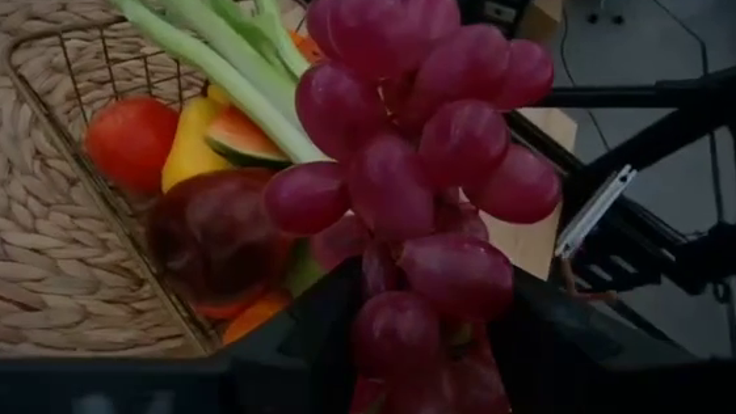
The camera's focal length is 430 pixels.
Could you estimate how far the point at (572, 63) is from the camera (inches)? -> 99.9 inches
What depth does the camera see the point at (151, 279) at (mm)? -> 349 millimetres
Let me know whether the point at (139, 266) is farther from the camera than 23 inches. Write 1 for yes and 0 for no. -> 0
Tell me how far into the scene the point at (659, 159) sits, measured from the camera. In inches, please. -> 20.7 inches
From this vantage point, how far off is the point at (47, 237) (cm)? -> 33.1 centimetres
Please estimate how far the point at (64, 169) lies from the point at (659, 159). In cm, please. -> 64.6 centimetres
